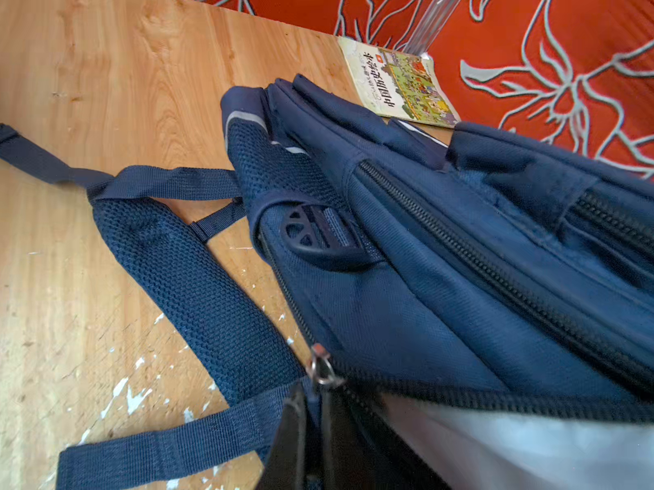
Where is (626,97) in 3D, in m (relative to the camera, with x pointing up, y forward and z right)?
(0.198, 0.407, 0.425)

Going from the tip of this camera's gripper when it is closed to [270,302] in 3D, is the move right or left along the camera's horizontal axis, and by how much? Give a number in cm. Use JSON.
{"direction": "left", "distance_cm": 4.6}

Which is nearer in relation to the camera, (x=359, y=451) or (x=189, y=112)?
(x=359, y=451)

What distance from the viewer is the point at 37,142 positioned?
223 mm

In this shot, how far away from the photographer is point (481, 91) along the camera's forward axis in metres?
0.563

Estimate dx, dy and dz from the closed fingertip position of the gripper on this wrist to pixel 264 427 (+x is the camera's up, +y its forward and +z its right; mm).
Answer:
(-70, 95, -38)

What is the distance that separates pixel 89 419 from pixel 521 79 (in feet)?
2.344

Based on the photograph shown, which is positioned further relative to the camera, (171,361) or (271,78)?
(271,78)

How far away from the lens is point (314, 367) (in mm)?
84

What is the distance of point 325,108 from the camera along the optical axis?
10.10 inches

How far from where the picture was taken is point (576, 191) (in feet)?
0.386

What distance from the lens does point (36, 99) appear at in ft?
0.779

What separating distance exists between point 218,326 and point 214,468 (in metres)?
0.086

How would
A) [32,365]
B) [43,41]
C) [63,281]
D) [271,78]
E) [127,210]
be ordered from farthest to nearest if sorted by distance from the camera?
[271,78] → [43,41] → [127,210] → [63,281] → [32,365]

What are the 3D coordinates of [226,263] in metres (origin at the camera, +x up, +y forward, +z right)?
(-0.016, 0.245, -0.092)

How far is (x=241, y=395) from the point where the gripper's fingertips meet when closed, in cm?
13.1

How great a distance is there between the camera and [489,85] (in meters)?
0.549

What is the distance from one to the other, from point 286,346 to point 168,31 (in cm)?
40.1

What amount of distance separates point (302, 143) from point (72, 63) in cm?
26.5

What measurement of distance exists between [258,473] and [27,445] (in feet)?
0.453

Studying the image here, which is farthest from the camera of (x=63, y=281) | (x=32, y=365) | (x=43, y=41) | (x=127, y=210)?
(x=43, y=41)

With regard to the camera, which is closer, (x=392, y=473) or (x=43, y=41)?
(x=392, y=473)

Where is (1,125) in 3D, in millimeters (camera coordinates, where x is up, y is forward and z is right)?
(95, 214, -275)

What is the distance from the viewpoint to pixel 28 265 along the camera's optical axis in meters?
0.187

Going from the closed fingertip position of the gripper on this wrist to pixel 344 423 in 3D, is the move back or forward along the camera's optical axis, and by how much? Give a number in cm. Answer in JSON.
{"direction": "back", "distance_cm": 2.3}

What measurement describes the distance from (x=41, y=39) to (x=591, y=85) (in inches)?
28.42

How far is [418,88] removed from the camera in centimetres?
54.9
